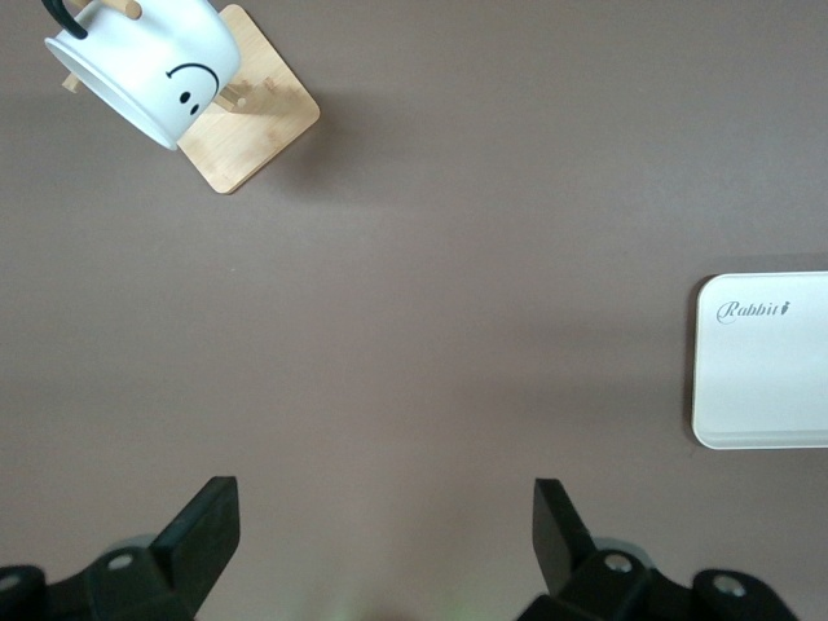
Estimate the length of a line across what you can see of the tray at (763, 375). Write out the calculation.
True span ≈ 22.1 cm
Edges: (759, 273), (759, 448)
Span in the image = 448 − 273 = 175 px
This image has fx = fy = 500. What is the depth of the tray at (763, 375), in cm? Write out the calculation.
Depth = focal length × true span ÷ span in the image = 500 × 22.1 ÷ 175 = 63.1 cm
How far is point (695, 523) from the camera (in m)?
0.65
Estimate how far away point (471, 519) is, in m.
0.66
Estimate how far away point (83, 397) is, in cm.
65.0
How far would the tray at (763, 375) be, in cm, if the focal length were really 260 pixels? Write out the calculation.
Depth = focal length × true span ÷ span in the image = 260 × 22.1 ÷ 175 = 32.8 cm
